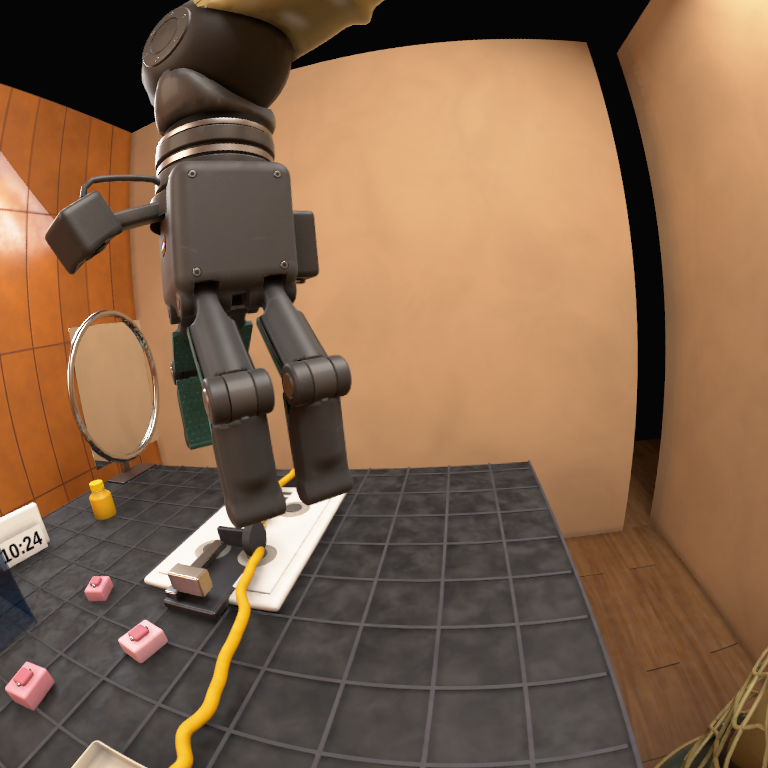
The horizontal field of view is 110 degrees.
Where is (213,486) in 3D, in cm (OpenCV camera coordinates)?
(-44.5, 26.7, 95.4)

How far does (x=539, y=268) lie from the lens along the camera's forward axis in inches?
59.32

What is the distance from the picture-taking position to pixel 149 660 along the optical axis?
1.214 ft

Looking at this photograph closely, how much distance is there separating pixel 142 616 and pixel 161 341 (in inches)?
68.03

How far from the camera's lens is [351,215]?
5.225 feet

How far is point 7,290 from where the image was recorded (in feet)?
3.49

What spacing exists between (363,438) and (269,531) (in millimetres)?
1105

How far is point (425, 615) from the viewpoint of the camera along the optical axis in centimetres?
46.8

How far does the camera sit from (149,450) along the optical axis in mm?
1931

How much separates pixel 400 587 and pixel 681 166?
1733mm

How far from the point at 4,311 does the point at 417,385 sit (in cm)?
178.9

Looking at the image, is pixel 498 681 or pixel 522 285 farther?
pixel 522 285

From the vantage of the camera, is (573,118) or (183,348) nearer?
(183,348)

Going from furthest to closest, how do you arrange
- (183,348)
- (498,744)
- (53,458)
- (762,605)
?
(53,458), (762,605), (498,744), (183,348)

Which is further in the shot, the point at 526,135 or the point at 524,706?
the point at 526,135

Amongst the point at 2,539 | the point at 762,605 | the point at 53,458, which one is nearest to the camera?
the point at 2,539

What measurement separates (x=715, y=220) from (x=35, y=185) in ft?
8.94

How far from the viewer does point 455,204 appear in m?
1.51

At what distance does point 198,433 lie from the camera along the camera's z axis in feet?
0.78

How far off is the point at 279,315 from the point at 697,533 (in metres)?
1.82

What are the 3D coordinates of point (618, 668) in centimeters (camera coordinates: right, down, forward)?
(75.4, 91.5, 89.7)

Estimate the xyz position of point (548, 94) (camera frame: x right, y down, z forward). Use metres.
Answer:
(0.724, -1.274, 1.330)

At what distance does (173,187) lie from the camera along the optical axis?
133mm
